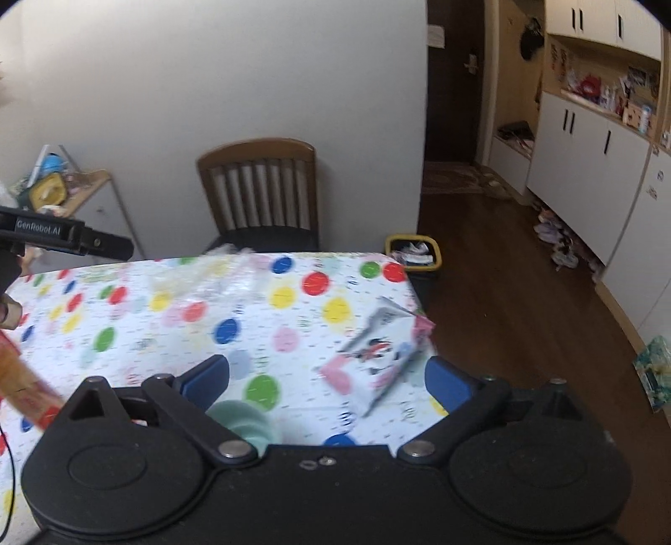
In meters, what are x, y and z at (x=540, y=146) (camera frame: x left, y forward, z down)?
(-1.459, 1.637, -0.960)

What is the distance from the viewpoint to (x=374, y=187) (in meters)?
1.15

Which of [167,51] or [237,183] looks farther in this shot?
[237,183]

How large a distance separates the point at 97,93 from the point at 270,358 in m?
1.20

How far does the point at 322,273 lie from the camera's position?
1.584 feet

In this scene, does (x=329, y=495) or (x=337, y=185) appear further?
(x=337, y=185)

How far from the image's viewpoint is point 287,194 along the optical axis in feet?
3.64

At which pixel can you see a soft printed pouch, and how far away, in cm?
(377,356), 32.8 cm

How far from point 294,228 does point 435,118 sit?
194.2 centimetres

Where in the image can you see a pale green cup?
[243, 421]

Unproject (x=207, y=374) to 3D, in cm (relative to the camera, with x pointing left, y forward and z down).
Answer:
(4.9, 11.4, 3.5)

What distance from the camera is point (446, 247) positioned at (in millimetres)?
1708

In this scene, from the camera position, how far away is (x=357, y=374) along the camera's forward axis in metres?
0.32

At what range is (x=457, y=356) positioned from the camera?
3.881 feet

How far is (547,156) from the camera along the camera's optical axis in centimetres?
159.4

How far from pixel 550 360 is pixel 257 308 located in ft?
4.26

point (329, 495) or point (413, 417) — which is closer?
point (329, 495)

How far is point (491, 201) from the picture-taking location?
2.10 m

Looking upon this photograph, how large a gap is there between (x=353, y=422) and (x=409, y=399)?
0.219 feet
